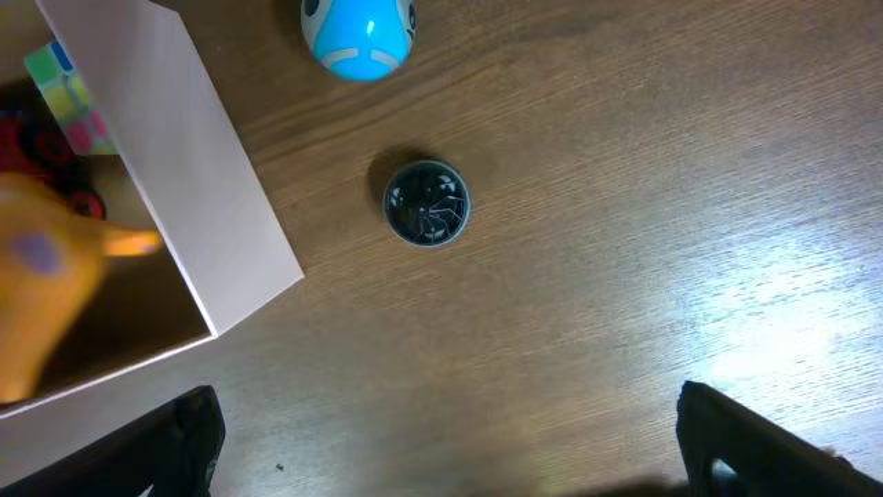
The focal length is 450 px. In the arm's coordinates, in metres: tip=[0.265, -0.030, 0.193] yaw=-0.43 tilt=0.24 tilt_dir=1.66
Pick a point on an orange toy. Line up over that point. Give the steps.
Orange toy: pixel (60, 243)
Spot straight below the gripper: (476, 232)
Gap right in the image ≈ -0.161 m
Gap up in the image ≈ 0.017 m, after correcting for the viewing angle (in raw pixels, the point is below the landing spot)
Image right, in the arm's axes = (cos(yaw), sin(yaw)) = (cos(-0.43), sin(-0.43)) = (0.909, -0.417)
Image up, in the arm's axes = (-sin(yaw), cos(yaw)) = (0.417, 0.909)
Move = gap right × image right + gap up × image up = -0.161 × (0.909, -0.417) + 0.017 × (0.417, 0.909) = (-0.139, 0.083) m
Goal = tip + move = (0.265, -0.030) + (-0.139, 0.083) = (0.126, 0.053) m
Length of the move = √((-0.139)² + 0.083²) = 0.162 m
Lined up before moving (within 0.02 m)? 0.162 ≥ 0.02, so no
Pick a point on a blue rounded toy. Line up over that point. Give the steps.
Blue rounded toy: pixel (356, 29)
Spot straight below the gripper: (476, 232)
Gap right in the image ≈ -0.058 m
Gap up in the image ≈ 0.111 m
Image right, in the arm's axes = (cos(yaw), sin(yaw)) = (cos(-0.43), sin(-0.43)) = (0.909, -0.417)
Image up, in the arm's axes = (-sin(yaw), cos(yaw)) = (0.417, 0.909)
Move = gap right × image right + gap up × image up = -0.058 × (0.909, -0.417) + 0.111 × (0.417, 0.909) = (-0.006, 0.125) m
Goal = tip + move = (0.265, -0.030) + (-0.006, 0.125) = (0.259, 0.095) m
Length of the move = √((-0.006)² + 0.125²) = 0.125 m
Lined up before moving (within 0.02 m)? 0.125 ≥ 0.02, so no
